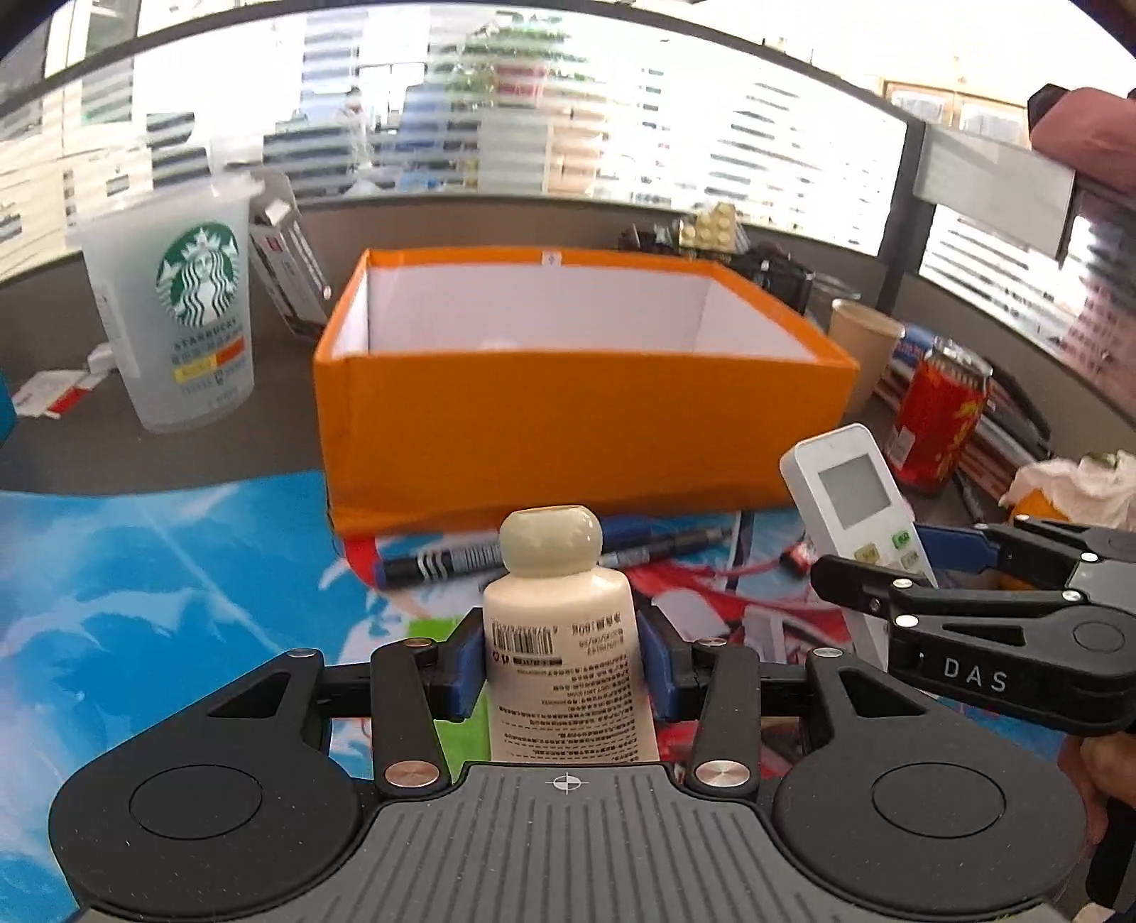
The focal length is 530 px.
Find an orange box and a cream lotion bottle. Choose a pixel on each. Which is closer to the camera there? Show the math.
Orange box: at (483, 383), depth ≈ 22.3 cm
Cream lotion bottle: at (561, 636), depth ≈ 11.4 cm
Comparison: 11.4 < 22.3
Answer: cream lotion bottle
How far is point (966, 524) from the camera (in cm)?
34.1
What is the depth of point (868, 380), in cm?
43.6
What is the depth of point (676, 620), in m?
0.248
